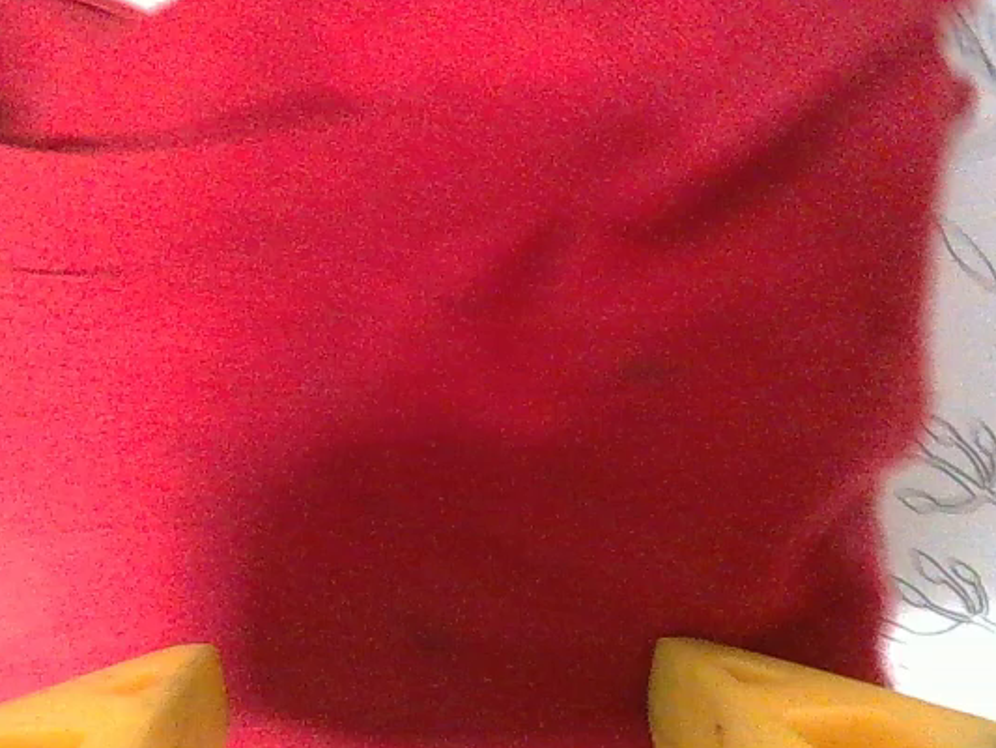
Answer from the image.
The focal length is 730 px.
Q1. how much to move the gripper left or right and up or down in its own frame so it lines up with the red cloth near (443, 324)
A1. Right: 1 mm / up: 33 mm

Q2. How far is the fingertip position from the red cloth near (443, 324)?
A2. About 52 mm

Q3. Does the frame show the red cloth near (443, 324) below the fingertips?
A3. No

